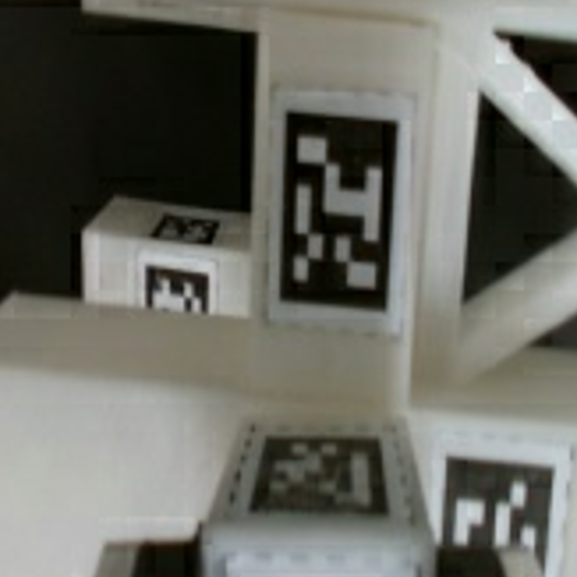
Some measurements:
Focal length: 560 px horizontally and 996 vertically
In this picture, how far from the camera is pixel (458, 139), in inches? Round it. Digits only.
4
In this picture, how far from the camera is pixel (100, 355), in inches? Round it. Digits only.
4
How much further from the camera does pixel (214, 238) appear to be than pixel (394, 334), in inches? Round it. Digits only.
3
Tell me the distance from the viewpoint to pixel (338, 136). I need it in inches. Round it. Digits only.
4
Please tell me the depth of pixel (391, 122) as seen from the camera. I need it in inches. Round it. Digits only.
4
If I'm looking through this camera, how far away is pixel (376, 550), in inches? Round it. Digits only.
3
